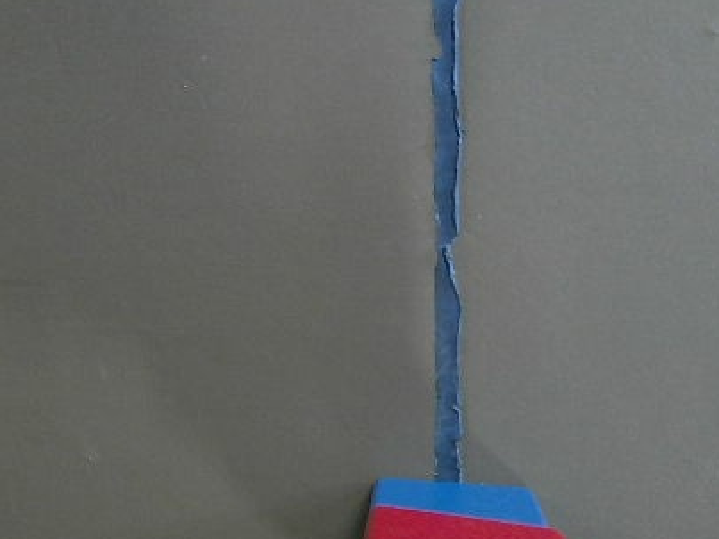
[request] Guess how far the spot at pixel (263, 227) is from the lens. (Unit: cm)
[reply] 26.0
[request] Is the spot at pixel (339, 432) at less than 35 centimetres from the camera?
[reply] yes
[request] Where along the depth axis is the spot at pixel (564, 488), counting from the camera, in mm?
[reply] 259
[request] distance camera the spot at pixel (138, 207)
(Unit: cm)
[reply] 26.3
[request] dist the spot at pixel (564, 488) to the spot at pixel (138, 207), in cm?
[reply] 16.0
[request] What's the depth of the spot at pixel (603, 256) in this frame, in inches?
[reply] 10.0
